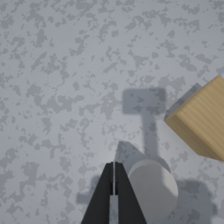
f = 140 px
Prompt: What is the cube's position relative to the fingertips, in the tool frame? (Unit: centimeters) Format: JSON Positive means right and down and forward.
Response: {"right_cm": 8, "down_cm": -3, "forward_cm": 2}

